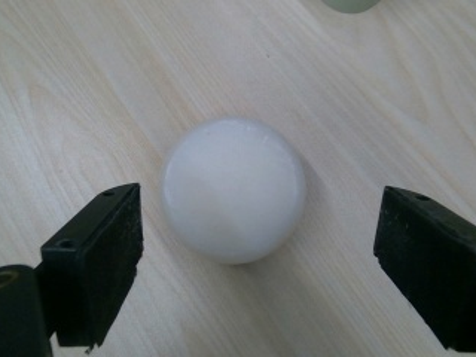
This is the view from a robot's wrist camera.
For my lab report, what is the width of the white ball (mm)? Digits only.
61
